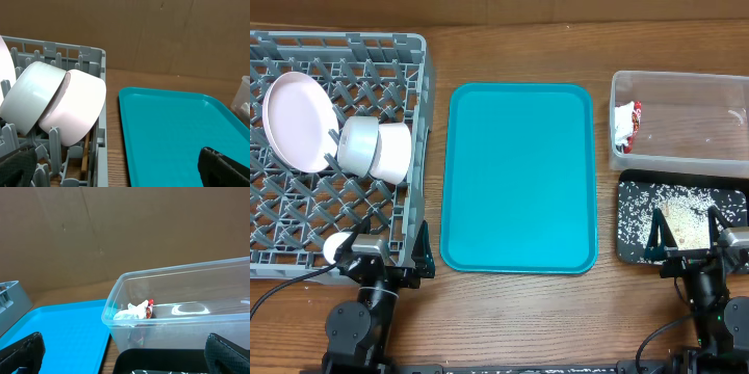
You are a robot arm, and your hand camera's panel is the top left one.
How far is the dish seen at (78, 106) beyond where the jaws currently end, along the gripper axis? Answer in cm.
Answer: 11.8
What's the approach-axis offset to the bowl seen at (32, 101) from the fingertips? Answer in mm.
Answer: 114
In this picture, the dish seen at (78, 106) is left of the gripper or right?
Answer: left
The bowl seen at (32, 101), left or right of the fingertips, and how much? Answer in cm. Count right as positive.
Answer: -10.7
